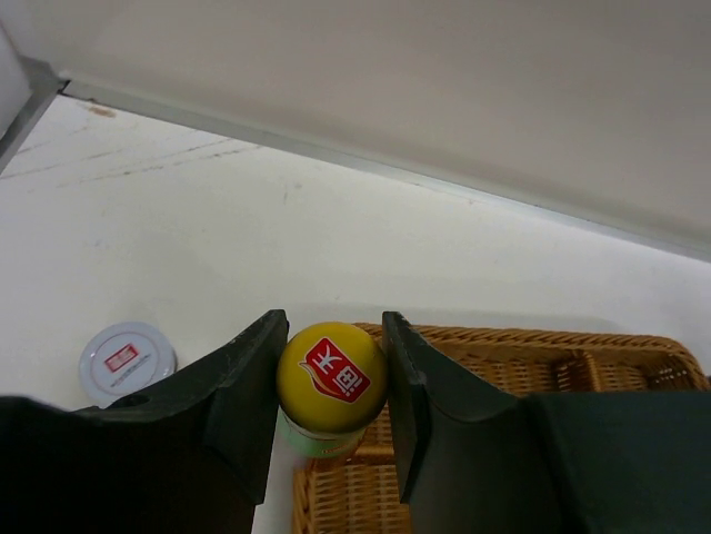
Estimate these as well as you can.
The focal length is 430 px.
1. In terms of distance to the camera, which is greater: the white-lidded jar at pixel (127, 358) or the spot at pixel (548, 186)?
the spot at pixel (548, 186)
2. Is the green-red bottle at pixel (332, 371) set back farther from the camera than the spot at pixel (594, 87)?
no
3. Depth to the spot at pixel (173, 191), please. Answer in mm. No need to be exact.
around 474 mm
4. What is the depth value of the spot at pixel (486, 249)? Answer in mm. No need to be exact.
around 514 mm
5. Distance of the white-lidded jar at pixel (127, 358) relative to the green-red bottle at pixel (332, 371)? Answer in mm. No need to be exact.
around 238 mm
